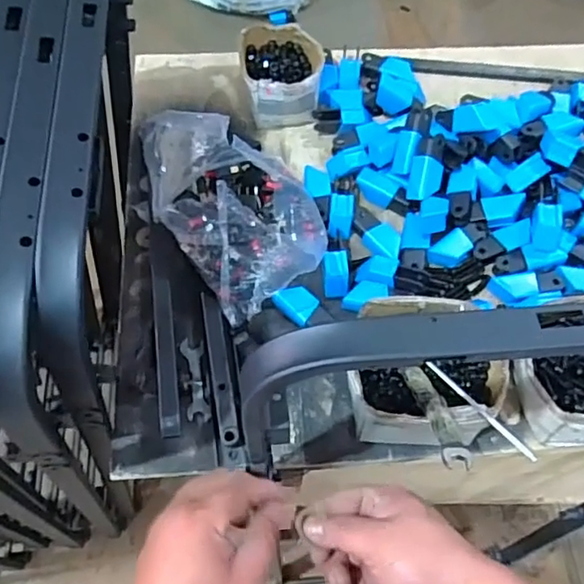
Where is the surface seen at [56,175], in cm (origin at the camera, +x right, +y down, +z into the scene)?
(-17.0, -8.4, 42.1)

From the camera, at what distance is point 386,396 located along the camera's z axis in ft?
2.067

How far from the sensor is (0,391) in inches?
15.20

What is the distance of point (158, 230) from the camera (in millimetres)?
716

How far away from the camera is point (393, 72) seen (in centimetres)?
81.4

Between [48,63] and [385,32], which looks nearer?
[48,63]

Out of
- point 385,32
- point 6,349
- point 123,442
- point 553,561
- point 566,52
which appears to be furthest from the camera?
point 385,32

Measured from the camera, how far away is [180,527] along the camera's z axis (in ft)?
1.313

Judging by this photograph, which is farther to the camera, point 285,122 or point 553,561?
point 553,561

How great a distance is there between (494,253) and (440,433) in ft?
0.898

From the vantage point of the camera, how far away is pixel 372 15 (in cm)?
211.5

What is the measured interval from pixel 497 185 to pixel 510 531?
0.831 metres

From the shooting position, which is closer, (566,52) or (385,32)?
(566,52)

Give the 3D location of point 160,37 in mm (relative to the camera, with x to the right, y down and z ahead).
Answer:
(-483, -937, 2158)

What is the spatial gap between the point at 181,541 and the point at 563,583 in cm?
112.3

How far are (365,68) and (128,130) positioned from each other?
353 mm

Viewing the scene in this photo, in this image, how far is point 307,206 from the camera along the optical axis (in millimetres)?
705

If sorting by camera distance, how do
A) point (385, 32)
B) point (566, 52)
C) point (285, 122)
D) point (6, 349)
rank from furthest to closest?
point (385, 32)
point (566, 52)
point (285, 122)
point (6, 349)

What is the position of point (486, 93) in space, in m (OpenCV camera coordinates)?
(0.294, -0.300, 0.884)

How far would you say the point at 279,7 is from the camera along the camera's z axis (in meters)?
2.011

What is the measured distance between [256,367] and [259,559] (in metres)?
0.134

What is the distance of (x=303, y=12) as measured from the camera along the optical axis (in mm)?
2112

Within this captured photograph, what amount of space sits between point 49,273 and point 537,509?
1210 millimetres
